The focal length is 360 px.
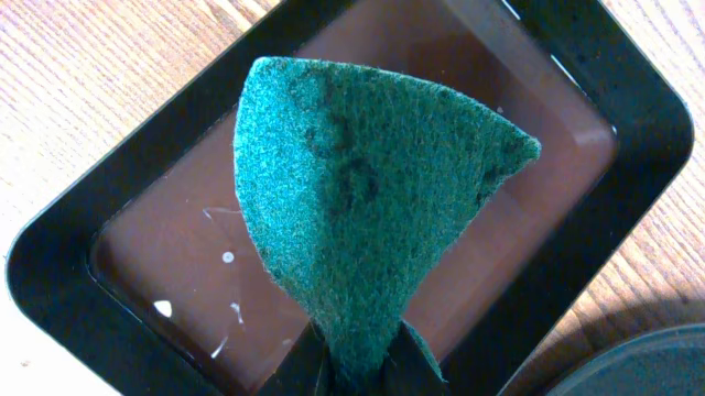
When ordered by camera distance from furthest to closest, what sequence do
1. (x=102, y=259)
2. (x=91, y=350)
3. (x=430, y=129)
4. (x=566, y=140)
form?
(x=566, y=140), (x=102, y=259), (x=91, y=350), (x=430, y=129)

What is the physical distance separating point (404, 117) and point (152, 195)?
0.477ft

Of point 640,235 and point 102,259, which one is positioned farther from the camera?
point 640,235

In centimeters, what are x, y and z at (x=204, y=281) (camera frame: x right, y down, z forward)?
(-7.3, 4.0, 17.1)

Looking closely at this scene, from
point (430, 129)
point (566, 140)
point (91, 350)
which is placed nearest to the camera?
point (430, 129)

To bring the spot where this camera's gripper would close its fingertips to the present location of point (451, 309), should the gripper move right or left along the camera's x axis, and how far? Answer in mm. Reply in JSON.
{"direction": "right", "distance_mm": 53}

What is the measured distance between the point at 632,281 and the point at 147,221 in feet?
0.905

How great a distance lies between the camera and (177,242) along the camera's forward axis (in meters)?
0.170

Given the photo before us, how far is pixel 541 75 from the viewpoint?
20.4 cm

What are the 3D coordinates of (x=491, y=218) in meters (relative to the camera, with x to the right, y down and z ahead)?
(0.076, 0.011, 0.199)

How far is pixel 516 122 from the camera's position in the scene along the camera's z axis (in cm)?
20.2

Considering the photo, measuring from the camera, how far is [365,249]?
6.8 cm

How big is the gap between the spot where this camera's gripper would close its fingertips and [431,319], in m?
0.110

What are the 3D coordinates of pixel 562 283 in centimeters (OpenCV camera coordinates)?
(10.1, 4.1, 17.3)

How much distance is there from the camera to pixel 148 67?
0.171m

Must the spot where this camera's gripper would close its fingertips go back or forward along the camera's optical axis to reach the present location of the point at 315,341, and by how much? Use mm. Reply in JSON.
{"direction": "back", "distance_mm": 24}

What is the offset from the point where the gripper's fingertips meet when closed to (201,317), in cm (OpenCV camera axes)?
(-7.3, 2.3, 7.5)

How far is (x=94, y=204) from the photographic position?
0.145 metres

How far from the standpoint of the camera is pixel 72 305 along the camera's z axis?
0.141m

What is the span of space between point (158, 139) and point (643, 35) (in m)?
0.284

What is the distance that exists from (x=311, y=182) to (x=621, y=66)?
0.638 ft

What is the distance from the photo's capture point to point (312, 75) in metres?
0.068

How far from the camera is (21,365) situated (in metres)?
0.160

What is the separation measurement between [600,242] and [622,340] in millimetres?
87

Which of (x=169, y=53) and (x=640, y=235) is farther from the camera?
(x=640, y=235)

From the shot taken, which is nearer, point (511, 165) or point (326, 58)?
point (511, 165)

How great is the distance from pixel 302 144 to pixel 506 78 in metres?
0.173
